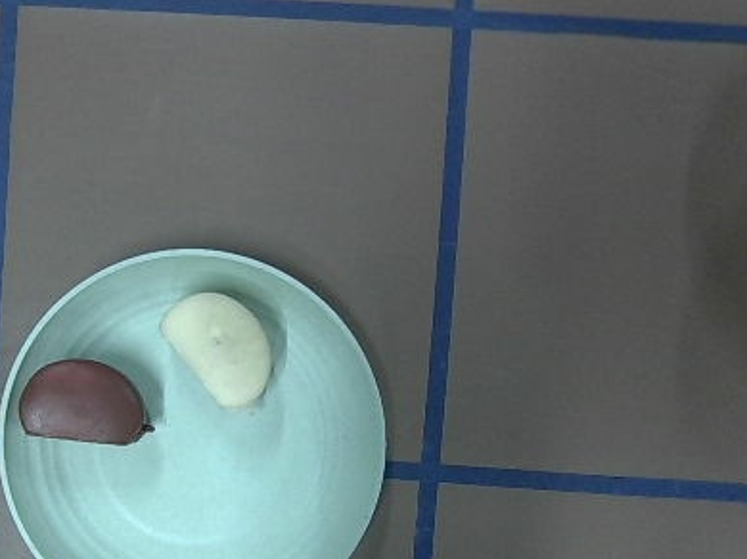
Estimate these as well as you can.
In actual dimensions, is the green plate located at [211, 548] or the brown bun located at [85, 402] shorter in length?

the brown bun

The brown bun located at [85, 402] is fixed in place; which horizontal direction should the cream bun located at [219, 349] be shifted to reach it?

left

The cream bun located at [219, 349] doesn't move. Which direction in the frame, up or down, does the green plate located at [211, 548] have to travel to reach it?

up

To sit in the horizontal centre of the image, should the green plate located at [211, 548] move right or left?

right

Moving the brown bun located at [85, 402] toward the green plate located at [211, 548]: up or down, as seen in the picture?

down

Given a 80 millimetres finger opening, is the cream bun located at [219, 349] narrow enough?

yep

